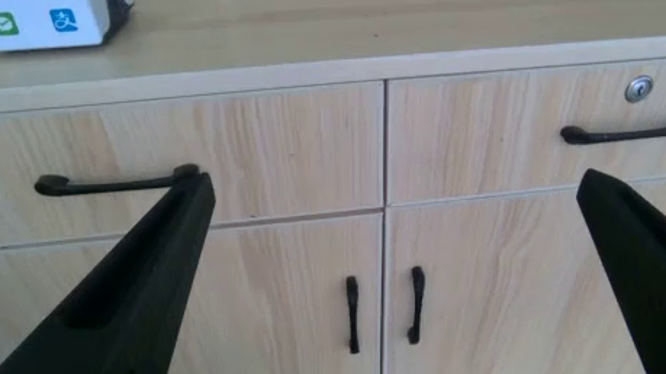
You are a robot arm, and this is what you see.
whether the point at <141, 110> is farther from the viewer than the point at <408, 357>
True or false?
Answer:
False
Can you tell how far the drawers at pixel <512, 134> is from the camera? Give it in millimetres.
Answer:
434
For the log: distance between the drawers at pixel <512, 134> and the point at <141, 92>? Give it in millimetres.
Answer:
320
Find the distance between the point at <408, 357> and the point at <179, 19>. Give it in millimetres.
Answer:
508
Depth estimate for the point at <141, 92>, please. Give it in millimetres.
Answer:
373
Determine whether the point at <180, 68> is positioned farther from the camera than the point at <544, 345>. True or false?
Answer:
False
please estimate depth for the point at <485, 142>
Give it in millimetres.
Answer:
437
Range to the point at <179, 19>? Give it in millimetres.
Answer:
465
